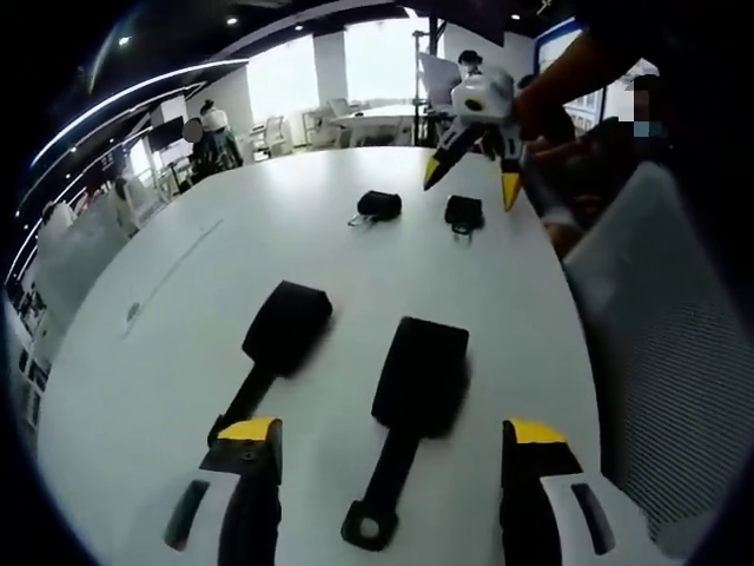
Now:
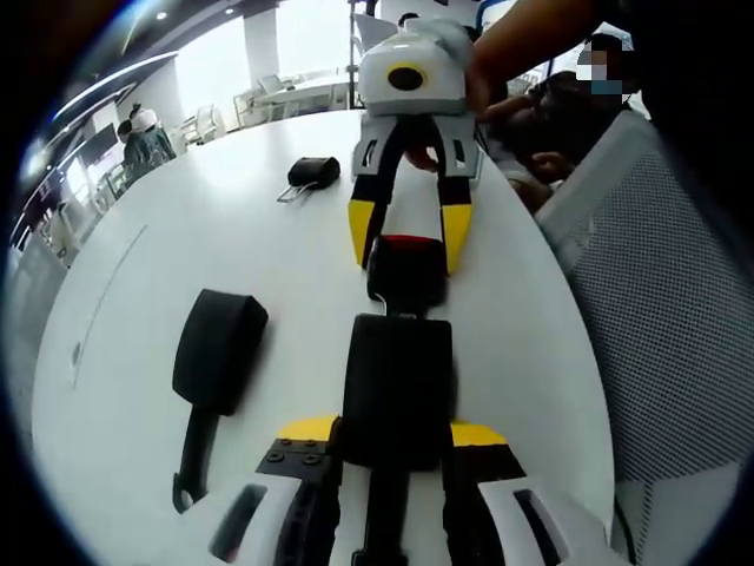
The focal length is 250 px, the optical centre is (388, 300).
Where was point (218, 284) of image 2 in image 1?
[294, 279]
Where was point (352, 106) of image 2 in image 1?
[417, 139]
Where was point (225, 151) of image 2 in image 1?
[298, 169]
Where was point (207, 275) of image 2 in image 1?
[282, 272]
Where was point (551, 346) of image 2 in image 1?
[555, 366]
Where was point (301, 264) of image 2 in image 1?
[363, 277]
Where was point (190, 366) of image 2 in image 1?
[263, 333]
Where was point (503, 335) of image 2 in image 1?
[515, 351]
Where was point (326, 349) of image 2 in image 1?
[374, 341]
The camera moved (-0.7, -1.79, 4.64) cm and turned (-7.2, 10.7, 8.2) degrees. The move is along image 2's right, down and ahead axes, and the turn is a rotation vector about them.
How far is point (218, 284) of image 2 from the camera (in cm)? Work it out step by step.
In image 1: (294, 279)
Lens distortion: too large to triangulate
Depth by eye ≈ 17.4 cm
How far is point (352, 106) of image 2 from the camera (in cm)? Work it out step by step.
In image 1: (417, 139)
Lens distortion: too large to triangulate
Depth by eye ≈ 138.9 cm
